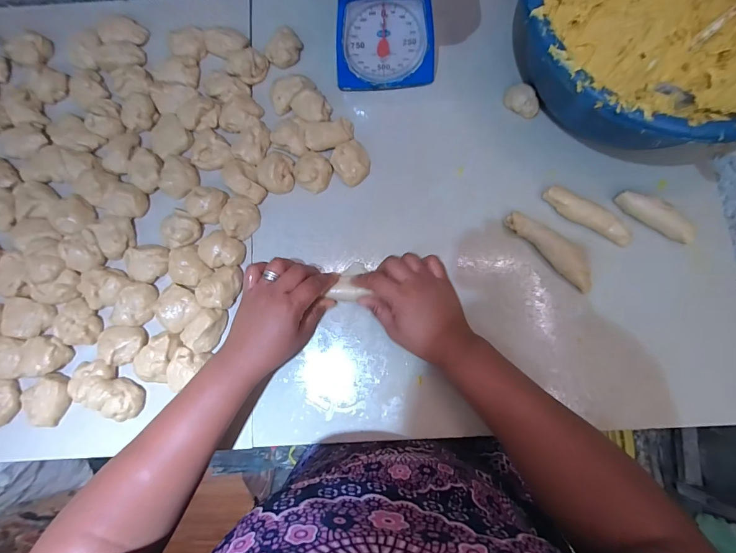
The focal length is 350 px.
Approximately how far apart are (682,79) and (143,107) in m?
0.641

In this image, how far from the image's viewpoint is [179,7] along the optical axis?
0.499 metres

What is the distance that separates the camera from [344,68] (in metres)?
0.435

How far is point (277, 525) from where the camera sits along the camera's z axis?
230 mm

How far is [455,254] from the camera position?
422 millimetres

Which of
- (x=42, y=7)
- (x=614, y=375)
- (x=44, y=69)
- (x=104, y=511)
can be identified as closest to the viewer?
(x=104, y=511)

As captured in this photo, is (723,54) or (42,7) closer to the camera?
(723,54)

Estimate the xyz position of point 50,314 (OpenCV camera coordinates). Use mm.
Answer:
(-379, 45, 418)

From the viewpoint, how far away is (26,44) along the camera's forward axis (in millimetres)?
449

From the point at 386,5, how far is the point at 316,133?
0.496 feet

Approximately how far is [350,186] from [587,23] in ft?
1.108

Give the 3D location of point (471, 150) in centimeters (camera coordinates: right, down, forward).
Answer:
(13.0, -15.7, 43.7)

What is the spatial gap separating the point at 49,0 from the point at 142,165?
0.989ft

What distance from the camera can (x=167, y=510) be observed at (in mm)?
308

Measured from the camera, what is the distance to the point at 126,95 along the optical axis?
0.443 m

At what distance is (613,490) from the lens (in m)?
0.272

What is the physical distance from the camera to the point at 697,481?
3.372 feet

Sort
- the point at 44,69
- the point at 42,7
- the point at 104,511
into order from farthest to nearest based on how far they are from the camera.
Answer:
the point at 42,7, the point at 44,69, the point at 104,511

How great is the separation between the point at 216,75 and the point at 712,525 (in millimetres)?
1581

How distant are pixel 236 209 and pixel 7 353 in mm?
308

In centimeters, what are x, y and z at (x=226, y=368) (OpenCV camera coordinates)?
(-14.1, 9.2, 35.0)

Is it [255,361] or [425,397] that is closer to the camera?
[255,361]

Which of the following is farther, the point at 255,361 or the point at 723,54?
the point at 723,54
